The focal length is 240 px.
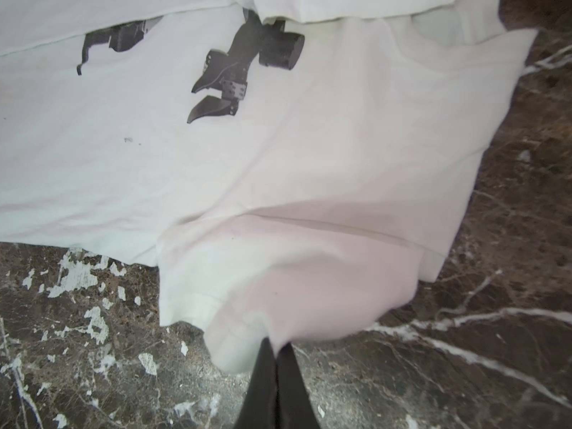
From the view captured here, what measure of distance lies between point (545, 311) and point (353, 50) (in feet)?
0.75

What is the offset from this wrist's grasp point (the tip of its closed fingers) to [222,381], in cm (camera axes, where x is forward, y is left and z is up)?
(10.1, 4.8, -7.8)

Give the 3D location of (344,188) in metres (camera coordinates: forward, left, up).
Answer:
(0.197, -0.047, 0.019)

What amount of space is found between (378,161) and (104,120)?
29.9 centimetres

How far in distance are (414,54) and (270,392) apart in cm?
24.8

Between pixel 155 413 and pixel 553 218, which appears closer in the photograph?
pixel 553 218

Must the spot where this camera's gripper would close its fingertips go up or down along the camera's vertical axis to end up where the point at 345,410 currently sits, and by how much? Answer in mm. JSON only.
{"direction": "down", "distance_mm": 81}

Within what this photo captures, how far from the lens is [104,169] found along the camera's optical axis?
0.26 metres

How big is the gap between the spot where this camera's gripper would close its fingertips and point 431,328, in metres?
0.13

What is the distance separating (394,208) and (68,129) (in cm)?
37.0

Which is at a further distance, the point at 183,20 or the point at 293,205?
the point at 183,20

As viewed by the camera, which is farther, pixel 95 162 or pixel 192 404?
pixel 95 162

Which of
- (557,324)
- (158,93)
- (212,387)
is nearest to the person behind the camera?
(557,324)

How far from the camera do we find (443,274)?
177 millimetres

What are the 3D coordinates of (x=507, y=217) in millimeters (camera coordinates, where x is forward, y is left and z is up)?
(176, -154, -2)

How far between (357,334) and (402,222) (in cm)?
8.4

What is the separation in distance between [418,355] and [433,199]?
105 mm

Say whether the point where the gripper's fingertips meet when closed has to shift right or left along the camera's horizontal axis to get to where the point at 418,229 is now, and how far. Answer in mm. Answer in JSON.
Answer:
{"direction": "right", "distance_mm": 102}

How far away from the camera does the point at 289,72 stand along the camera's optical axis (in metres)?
0.23

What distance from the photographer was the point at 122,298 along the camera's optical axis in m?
0.23

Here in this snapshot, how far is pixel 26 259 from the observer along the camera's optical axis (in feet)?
0.86

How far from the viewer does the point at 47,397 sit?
228mm

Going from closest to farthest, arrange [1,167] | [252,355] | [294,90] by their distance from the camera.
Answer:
[252,355]
[294,90]
[1,167]

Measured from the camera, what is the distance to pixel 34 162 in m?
0.28

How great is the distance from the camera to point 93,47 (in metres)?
0.30

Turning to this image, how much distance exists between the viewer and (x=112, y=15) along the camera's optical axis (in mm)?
297

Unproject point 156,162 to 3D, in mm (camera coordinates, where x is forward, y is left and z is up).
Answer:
(241, 134, 50)
